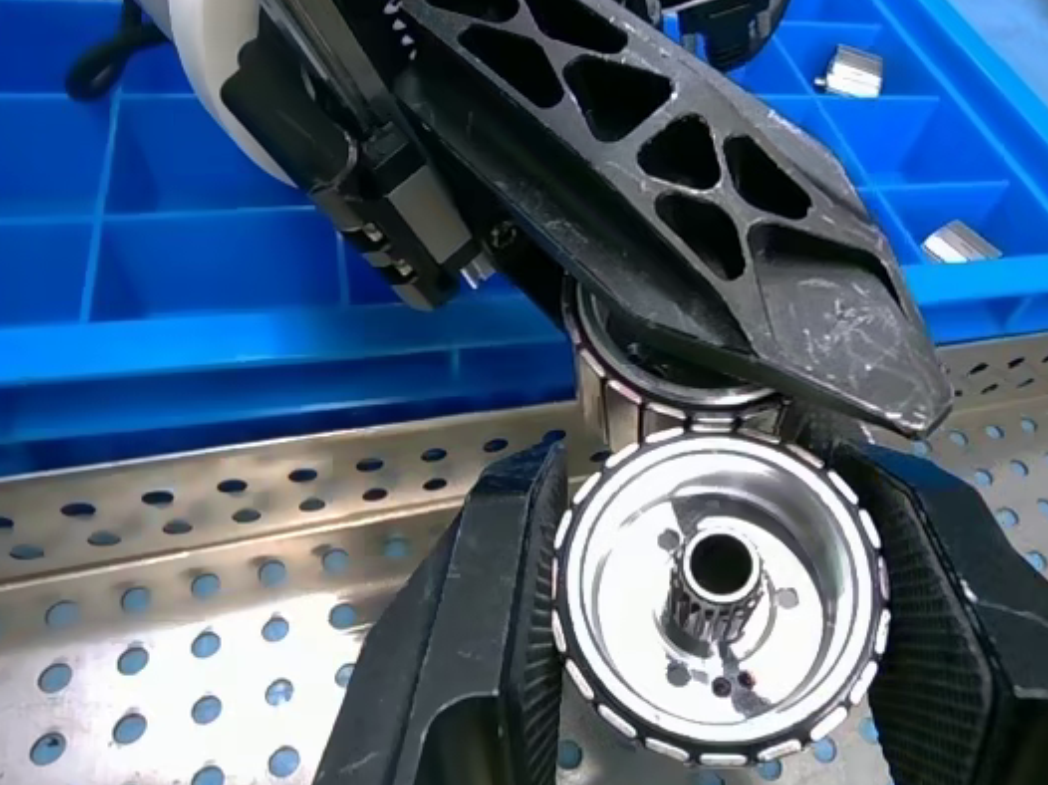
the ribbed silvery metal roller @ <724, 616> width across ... 3 cm
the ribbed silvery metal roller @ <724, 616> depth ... 7 cm
